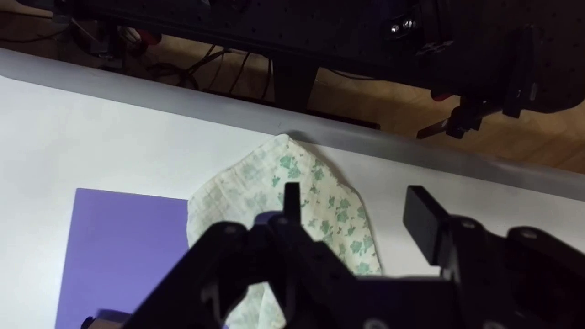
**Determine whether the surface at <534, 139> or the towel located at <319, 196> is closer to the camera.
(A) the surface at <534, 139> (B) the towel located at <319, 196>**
B

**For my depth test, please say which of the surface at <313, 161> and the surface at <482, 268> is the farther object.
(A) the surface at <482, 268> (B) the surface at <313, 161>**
B

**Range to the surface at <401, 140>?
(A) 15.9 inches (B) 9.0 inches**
A

